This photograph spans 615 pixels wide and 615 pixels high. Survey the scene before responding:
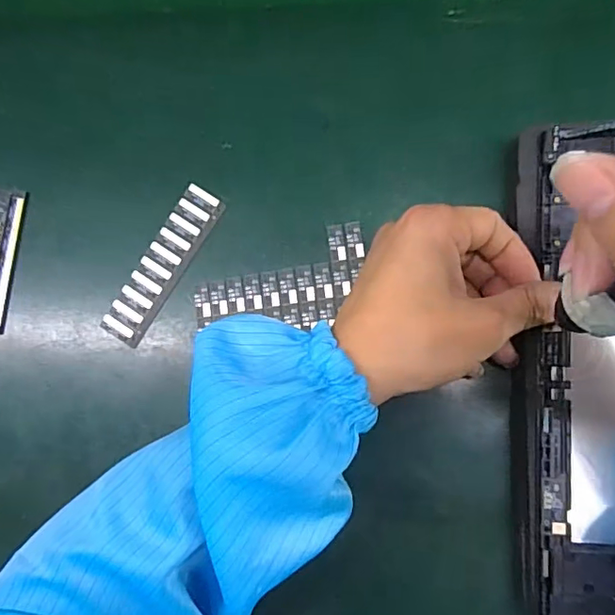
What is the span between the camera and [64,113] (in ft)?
1.10

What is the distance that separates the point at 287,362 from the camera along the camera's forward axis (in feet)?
0.74

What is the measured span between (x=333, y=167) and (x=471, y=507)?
0.664ft

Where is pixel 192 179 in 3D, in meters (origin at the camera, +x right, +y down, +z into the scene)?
(-0.068, -0.075, 0.319)

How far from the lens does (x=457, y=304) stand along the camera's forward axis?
0.732 feet

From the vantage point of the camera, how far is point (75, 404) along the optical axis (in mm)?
310

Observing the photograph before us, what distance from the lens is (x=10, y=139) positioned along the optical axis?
0.34 m

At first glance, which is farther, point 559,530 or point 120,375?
point 120,375

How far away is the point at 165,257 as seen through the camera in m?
0.31

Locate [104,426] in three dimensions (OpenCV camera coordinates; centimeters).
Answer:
(-12.1, 7.1, 30.9)

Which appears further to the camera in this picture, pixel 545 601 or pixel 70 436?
pixel 70 436

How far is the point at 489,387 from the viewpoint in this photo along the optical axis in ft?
0.93

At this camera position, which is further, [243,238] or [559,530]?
[243,238]

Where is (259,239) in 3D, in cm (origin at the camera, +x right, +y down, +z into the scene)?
(-2.8, -3.9, 30.9)

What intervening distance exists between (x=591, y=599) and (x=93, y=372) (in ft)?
0.94

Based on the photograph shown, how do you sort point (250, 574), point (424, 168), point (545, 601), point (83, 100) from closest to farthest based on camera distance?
1. point (250, 574)
2. point (545, 601)
3. point (424, 168)
4. point (83, 100)

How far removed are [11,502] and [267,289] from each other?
0.653ft

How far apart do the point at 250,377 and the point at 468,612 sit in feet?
0.57

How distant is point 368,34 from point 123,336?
9.08 inches

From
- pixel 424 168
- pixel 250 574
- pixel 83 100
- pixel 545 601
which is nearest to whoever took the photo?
pixel 250 574

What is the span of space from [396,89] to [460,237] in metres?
0.12

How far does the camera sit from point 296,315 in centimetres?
29.9

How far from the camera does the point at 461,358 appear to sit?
0.22m
